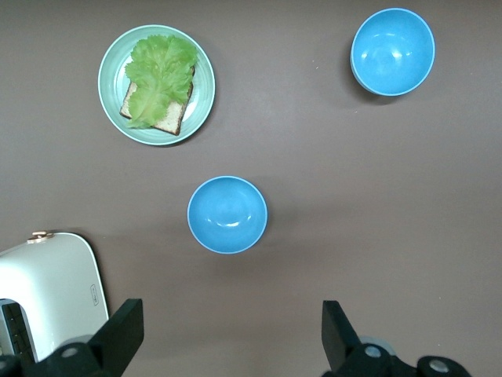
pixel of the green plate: [201, 96]
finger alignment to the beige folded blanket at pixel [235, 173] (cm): Not in this picture.
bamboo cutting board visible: No.
